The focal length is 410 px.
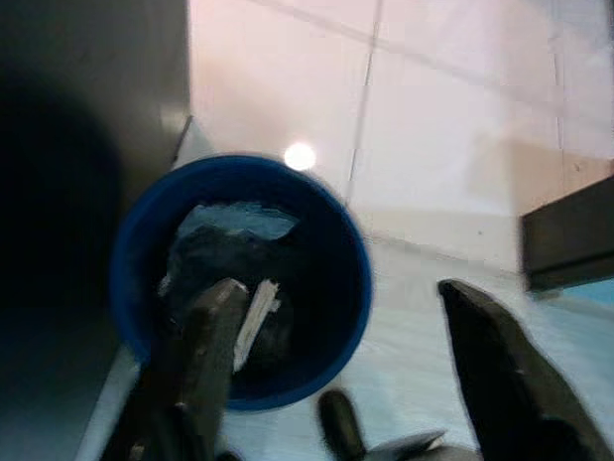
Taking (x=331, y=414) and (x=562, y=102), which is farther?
(x=562, y=102)

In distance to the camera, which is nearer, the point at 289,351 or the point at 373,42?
the point at 289,351

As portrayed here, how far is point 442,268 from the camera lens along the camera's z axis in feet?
2.784

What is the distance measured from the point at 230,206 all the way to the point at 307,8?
0.732 meters

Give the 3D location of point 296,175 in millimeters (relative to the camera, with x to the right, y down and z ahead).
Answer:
(-14, -71, 519)

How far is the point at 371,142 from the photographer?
3.065 ft

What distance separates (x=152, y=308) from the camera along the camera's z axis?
0.524m

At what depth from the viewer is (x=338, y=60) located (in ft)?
3.322

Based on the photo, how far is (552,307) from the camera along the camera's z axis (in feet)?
2.928

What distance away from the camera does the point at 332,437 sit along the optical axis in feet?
2.206

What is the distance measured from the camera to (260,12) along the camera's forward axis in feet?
3.297

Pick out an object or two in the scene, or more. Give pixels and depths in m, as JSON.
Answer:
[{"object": "pale flat strip", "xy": [252, 317], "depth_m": 0.556}]

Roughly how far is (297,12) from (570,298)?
965 mm

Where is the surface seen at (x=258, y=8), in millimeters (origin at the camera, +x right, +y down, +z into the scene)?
(-122, -557, 1011)

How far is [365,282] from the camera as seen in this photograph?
0.497 metres

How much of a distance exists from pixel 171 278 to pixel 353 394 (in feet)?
1.245

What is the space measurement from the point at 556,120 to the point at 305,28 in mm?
785

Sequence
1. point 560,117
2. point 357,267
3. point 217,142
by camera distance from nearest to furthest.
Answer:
point 357,267 < point 217,142 < point 560,117
